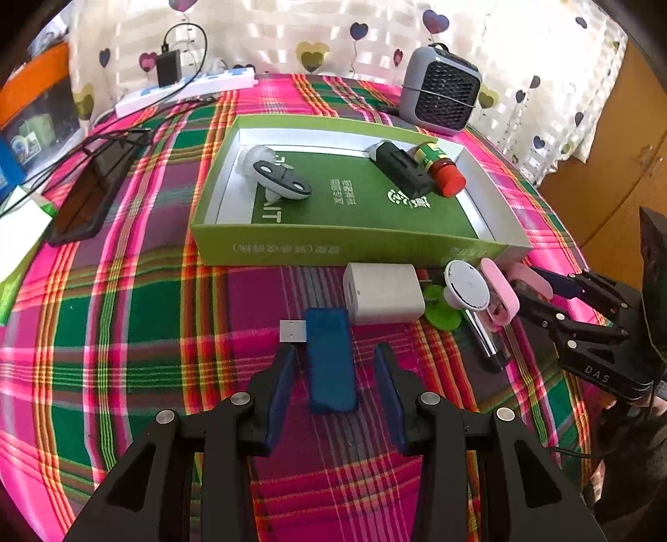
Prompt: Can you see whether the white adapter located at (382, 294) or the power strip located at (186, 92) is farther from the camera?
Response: The power strip is further away.

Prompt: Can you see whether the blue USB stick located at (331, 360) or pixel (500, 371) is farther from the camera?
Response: Pixel (500, 371) is further away.

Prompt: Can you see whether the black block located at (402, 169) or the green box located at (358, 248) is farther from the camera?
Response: The black block is further away.

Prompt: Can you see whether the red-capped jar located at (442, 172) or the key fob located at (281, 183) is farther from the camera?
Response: The red-capped jar is further away.

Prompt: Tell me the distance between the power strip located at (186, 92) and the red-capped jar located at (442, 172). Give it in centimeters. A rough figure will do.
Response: Approximately 41 cm.

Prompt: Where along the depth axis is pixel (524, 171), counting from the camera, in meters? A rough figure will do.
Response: Close to 0.70 m.

